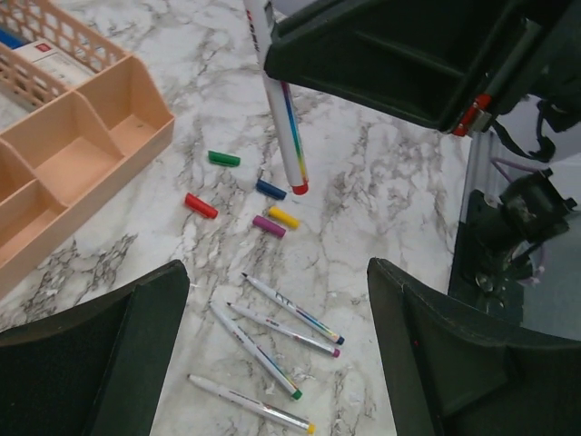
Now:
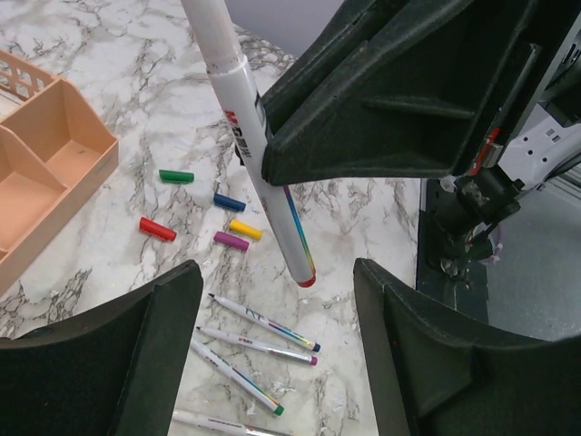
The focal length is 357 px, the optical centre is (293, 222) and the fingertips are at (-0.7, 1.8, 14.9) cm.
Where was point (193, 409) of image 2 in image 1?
[216, 379]
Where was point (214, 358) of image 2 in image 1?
[241, 334]
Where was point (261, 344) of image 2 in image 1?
[287, 329]
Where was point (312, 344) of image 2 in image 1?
[337, 337]
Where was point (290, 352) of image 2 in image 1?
[314, 341]
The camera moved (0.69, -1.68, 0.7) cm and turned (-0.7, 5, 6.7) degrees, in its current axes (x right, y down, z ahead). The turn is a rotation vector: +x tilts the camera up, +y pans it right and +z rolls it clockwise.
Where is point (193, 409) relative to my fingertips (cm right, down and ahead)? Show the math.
Same point in image 1: (216, 379)
Lens distortion: small
Corrected for the turn = (216, 379) rotated by (0.7, -5, -6.7) degrees = (202, 387)
Shift in y = 387 - 409 = -22 px
Pixels from centre = 387 - 222 = 165 px
Depth = (focal length · move down - pixels from centre · move ahead) / shift = (357 · (-1.68) - 165 · 0.7) / (-22) = (-599.76 - 115.5) / (-22) = -715.26 / (-22) = 32.5 cm
Right of the camera = (x - centre x) · depth / focal length = (193 - 293) · 32.5 / 357 = -9.1 cm
Down from the camera = (y - centre y) · depth / focal length = (409 - 222) · 32.5 / 357 = 17.0 cm
From the fingertips = (right, down, depth) - fingertips = (-9.1, 17.0, 32.5) - (-0.7, 1.8, 14.9) = (-8.4, 15.2, 17.6) cm
Would the fingertips close on that exact spot? no
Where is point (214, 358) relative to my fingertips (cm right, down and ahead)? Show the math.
Same point in image 1: (241, 334)
Lens distortion: small
Corrected for the turn = (241, 334) rotated by (0.7, -5, -6.7) degrees = (222, 338)
Shift in y = 338 - 358 = -20 px
Pixels from centre = 338 - 222 = 116 px
Depth = (focal length · move down - pixels from centre · move ahead) / shift = (357 · (-1.68) - 116 · 0.7) / (-20) = (-599.76 - 81.2) / (-20) = -680.96 / (-20) = 34.0 cm
Right of the camera = (x - centre x) · depth / focal length = (214 - 293) · 34.0 / 357 = -7.5 cm
Down from the camera = (y - centre y) · depth / focal length = (358 - 222) · 34.0 / 357 = 13.0 cm
From the fingertips = (right, down, depth) - fingertips = (-7.5, 13.0, 34.0) - (-0.7, 1.8, 14.9) = (-6.8, 11.2, 19.1) cm
Would the fingertips close on that exact spot? no
